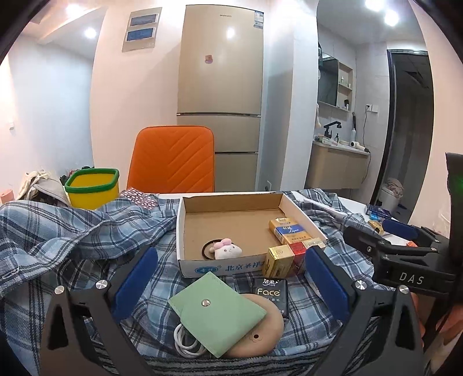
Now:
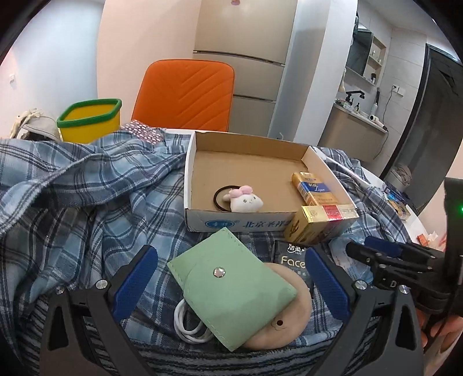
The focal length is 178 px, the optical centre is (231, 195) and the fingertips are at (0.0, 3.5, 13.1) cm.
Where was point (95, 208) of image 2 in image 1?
[107, 262]
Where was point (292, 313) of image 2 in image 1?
[266, 329]
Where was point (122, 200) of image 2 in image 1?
[129, 256]
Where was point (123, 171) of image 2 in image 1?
[127, 233]
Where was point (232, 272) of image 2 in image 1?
[216, 302]
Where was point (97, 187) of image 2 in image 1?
[109, 245]
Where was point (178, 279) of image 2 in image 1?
[176, 310]
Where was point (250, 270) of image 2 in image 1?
[229, 299]
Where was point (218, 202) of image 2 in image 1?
[206, 254]
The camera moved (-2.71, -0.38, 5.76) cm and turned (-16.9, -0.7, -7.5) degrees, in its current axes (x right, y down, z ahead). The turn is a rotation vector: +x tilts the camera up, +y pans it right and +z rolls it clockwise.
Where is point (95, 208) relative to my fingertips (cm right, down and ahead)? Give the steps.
Match in image 1: (107, 262)
Lens distortion: too large to triangulate
Depth ≈ 16.2 cm
Right of the camera ≈ -15.9 cm
Down from the camera ≈ 1.6 cm
From the fingertips = (right, down, depth) - fingertips = (-15.9, 1.6, 16.2) - (0.0, 3.5, 13.1) = (-15.9, -1.9, 3.1) cm
Is that point where the fingertips would close? no
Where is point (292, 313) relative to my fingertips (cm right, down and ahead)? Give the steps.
Match in image 1: (266, 329)
Lens distortion: too large to triangulate
Depth ≈ 11.2 cm
Right of the camera ≈ 4.8 cm
Down from the camera ≈ 9.4 cm
From the fingertips = (right, down, depth) - fingertips = (4.8, 9.4, 11.2) - (0.0, 3.5, 13.1) = (4.8, 5.9, -1.9) cm
Is that point where the fingertips would close? no
